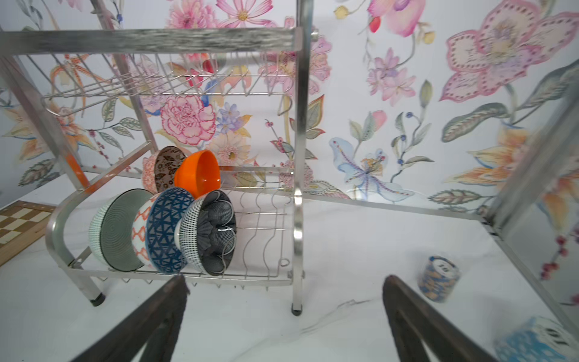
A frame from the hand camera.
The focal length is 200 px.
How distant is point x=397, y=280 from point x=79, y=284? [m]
0.398 m
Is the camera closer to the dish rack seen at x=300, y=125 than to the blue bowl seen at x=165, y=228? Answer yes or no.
yes
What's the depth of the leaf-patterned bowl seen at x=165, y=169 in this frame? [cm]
43.4 cm
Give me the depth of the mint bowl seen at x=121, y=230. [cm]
28.3 cm
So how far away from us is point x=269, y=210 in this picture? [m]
0.478 m
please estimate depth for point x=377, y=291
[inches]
12.7 in
